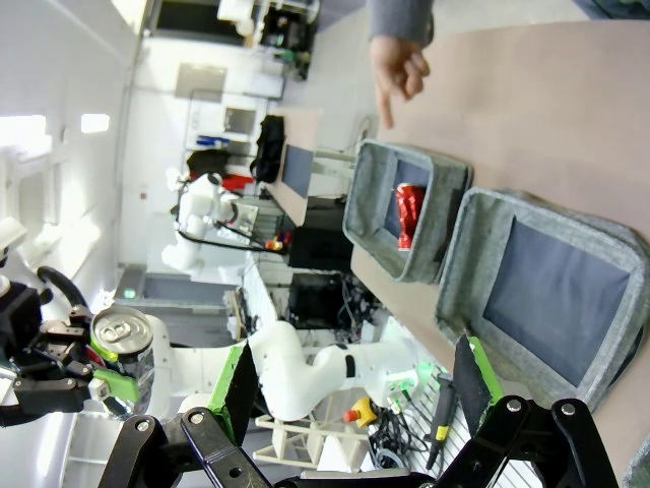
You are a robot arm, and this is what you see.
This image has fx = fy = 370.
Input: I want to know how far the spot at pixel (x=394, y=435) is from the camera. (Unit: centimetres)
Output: Estimated at 96.2 cm.
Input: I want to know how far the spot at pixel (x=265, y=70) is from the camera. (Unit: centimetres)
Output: Estimated at 519.7 cm.
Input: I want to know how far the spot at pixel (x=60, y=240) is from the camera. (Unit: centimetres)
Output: Estimated at 291.5 cm.
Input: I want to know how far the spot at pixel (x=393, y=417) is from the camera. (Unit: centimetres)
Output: Estimated at 97.1 cm.
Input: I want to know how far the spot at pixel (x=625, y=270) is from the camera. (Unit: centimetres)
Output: Estimated at 31.5 cm.
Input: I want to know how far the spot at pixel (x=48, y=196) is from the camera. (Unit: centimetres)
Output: Estimated at 261.1 cm.
